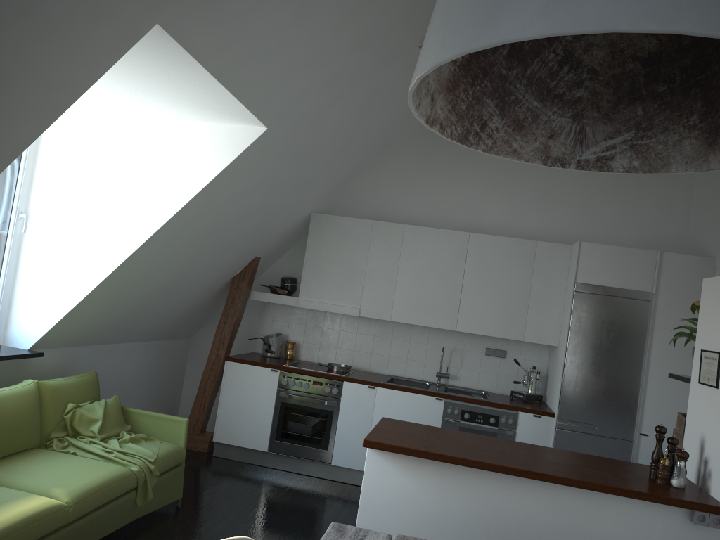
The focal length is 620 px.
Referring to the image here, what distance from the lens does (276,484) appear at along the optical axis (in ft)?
16.8

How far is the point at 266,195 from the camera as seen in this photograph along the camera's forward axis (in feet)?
15.8

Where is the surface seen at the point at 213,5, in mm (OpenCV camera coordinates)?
(-631, -1139, 2683)

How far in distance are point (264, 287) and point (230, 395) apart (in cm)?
126

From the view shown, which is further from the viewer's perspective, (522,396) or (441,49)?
(522,396)

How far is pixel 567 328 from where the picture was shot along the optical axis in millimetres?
5178

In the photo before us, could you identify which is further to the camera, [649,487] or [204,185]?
[204,185]

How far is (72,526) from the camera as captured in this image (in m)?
3.07

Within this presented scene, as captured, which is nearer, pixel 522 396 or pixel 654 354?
pixel 654 354

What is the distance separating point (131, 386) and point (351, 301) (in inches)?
82.3

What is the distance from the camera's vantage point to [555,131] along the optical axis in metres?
1.40

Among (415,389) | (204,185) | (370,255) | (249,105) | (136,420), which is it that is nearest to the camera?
(249,105)

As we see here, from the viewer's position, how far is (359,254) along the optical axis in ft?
19.1

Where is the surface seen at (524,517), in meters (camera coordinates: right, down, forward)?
(0.79, 1.18, 2.98)

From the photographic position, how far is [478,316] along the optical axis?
5.61 metres

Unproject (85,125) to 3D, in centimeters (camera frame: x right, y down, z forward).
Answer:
(-183, -97, 416)

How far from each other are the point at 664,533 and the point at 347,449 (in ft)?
9.79

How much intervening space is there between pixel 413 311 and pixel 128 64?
338cm

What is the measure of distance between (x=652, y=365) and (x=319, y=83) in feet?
11.4

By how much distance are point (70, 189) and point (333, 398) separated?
2.72 m

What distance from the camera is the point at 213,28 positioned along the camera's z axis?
281 centimetres

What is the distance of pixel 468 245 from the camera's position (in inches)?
223

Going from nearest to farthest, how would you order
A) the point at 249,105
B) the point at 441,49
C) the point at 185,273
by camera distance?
the point at 441,49 → the point at 249,105 → the point at 185,273
